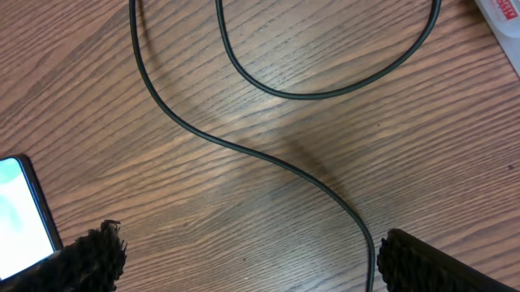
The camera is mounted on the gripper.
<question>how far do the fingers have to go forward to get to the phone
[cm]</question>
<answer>roughly 12.0 centimeters</answer>
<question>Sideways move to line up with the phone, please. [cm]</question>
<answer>22.3 centimeters to the left</answer>
